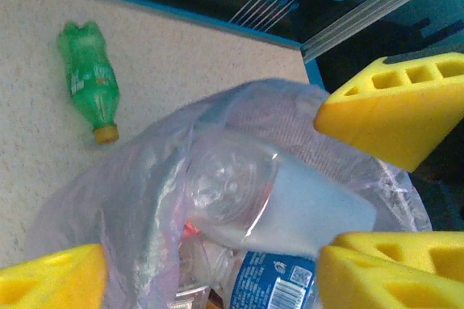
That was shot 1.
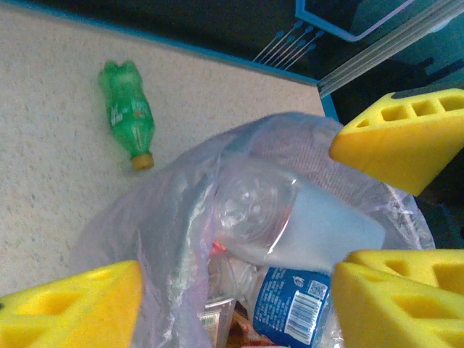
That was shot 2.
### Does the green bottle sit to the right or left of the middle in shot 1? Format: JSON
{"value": "left"}

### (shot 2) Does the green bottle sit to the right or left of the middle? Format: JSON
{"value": "left"}

